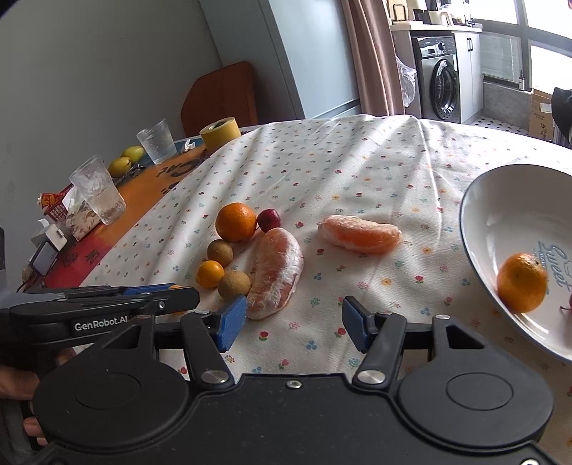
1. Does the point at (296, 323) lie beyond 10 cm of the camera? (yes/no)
Yes.
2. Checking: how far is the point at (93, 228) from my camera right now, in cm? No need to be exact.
46 cm.
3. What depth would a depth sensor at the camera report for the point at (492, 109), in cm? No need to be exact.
182 cm.
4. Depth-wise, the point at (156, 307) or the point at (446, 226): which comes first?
The point at (156, 307).
